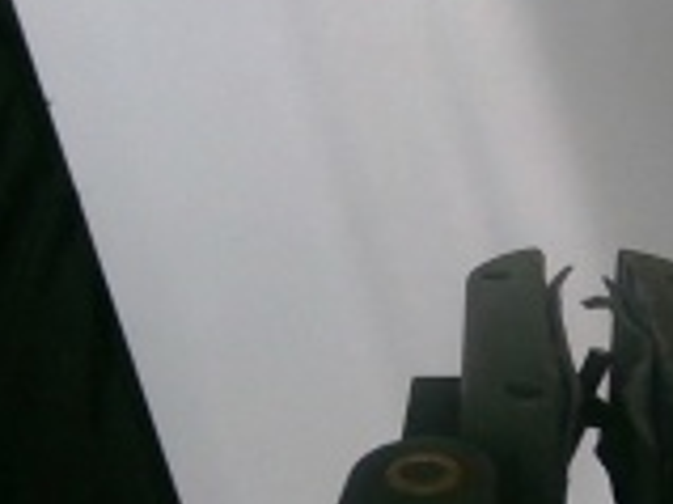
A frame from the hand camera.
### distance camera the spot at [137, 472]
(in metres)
0.410

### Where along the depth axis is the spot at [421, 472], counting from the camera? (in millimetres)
75

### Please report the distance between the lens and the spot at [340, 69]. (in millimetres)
361

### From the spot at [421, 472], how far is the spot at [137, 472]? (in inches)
14.0

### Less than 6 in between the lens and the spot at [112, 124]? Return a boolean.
false

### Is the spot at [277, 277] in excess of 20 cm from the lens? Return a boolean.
true

